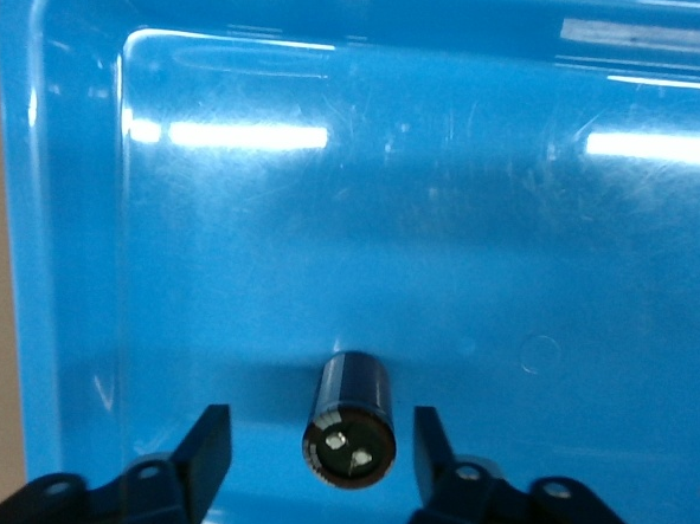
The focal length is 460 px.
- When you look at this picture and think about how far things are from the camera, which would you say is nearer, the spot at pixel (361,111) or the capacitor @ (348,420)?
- The capacitor @ (348,420)
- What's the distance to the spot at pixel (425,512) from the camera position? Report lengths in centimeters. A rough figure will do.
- About 9 cm
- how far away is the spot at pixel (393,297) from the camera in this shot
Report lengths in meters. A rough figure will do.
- About 0.18 m
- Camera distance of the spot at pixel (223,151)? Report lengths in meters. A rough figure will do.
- About 0.17 m
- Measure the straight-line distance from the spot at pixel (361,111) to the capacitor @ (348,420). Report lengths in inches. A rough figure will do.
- About 4 in
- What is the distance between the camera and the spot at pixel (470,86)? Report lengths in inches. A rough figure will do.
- About 6 in
